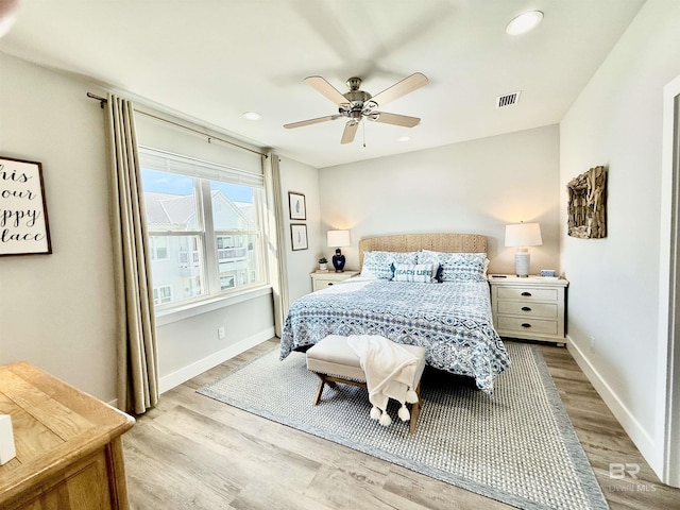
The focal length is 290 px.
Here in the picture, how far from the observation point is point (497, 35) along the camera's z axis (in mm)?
1776

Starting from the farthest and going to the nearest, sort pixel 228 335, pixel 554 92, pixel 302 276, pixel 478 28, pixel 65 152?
pixel 302 276 → pixel 228 335 → pixel 554 92 → pixel 65 152 → pixel 478 28

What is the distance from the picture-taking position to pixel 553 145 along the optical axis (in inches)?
137

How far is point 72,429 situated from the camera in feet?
2.89

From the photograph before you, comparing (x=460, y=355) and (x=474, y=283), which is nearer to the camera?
(x=460, y=355)

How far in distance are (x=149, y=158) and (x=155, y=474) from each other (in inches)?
96.7

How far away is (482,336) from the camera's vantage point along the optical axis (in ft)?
6.73

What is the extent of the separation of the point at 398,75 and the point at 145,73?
1.84 m

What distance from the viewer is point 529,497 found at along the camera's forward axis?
1.43m

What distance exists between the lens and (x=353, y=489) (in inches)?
60.8

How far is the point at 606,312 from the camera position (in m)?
2.20

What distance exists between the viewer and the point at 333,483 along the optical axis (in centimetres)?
158

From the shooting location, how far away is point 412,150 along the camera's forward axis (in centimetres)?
421

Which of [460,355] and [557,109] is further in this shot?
[557,109]

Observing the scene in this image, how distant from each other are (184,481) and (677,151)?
10.2ft

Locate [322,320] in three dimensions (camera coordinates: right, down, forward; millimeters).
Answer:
(-162, 603, 2645)

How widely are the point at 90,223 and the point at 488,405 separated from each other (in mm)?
3297

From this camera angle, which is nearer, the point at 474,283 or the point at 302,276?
the point at 474,283

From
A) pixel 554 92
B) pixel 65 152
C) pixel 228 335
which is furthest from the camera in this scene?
pixel 228 335

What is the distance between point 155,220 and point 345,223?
111 inches

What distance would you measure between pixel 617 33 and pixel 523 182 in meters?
2.00

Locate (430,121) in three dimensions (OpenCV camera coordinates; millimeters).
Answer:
(991, -1454, 3125)

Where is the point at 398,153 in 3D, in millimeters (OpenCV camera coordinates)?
(893, -1537, 4340)
